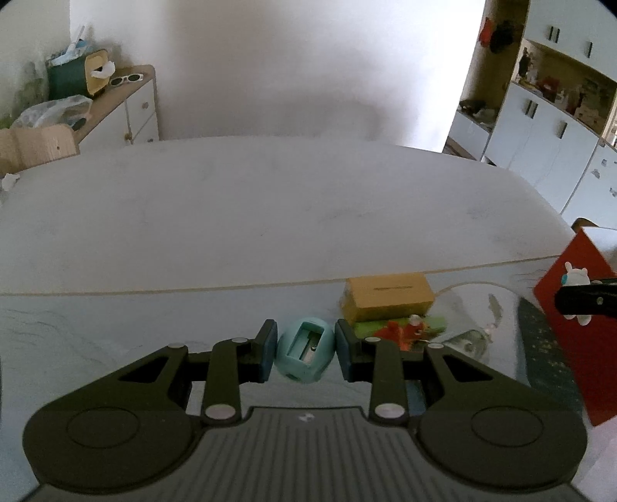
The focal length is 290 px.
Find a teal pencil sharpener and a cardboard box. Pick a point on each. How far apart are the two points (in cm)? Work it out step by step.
Teal pencil sharpener: pixel (305, 349), depth ≈ 12.5 cm
Cardboard box: pixel (401, 295), depth ≈ 20.2 cm
Gap across the image ≈ 7.0 cm
Depth gap = 20.2 - 12.5 = 7.7 cm
Straight-line distance = √(gap across the image² + depth gap²) = √(7.0² + 7.7²) = 10.4 cm
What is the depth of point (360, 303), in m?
0.192
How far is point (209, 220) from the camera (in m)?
0.247
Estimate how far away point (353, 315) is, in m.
0.196
